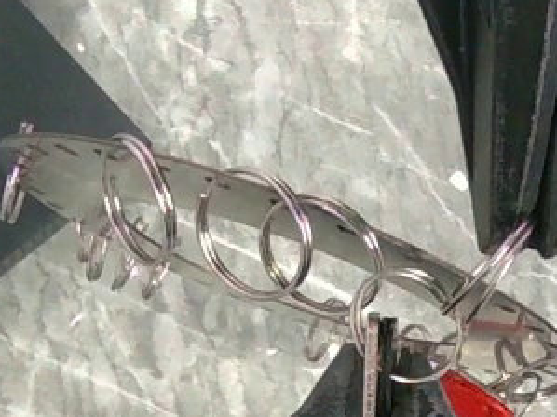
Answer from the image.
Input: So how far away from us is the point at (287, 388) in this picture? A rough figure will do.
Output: Somewhere near 36 cm.
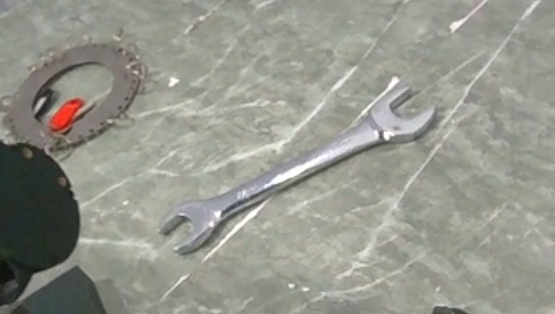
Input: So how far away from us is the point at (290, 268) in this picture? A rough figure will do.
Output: Somewhere near 48 cm.
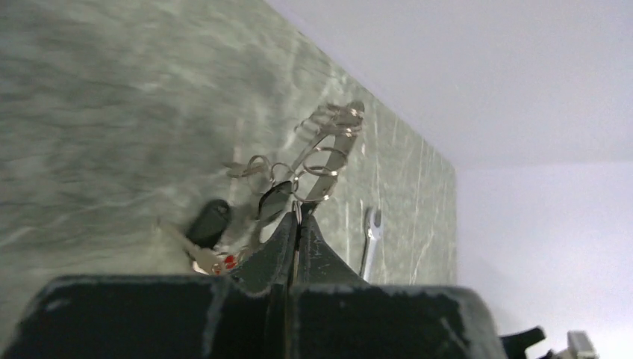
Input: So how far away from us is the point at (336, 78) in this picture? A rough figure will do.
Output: Somewhere near 39 cm.
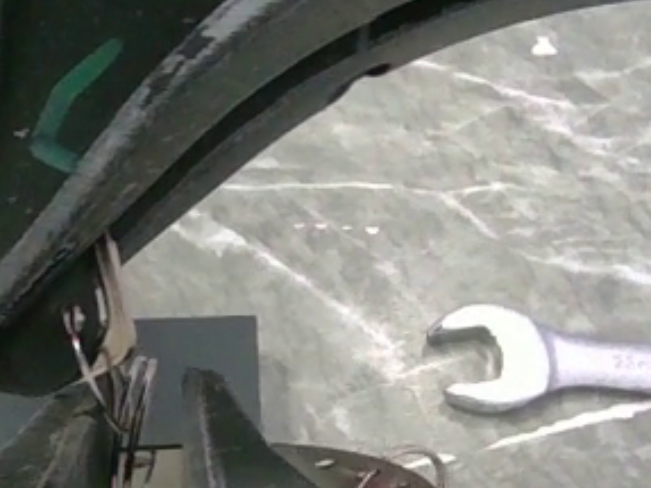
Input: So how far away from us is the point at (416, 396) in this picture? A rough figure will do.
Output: Somewhere near 37 cm.
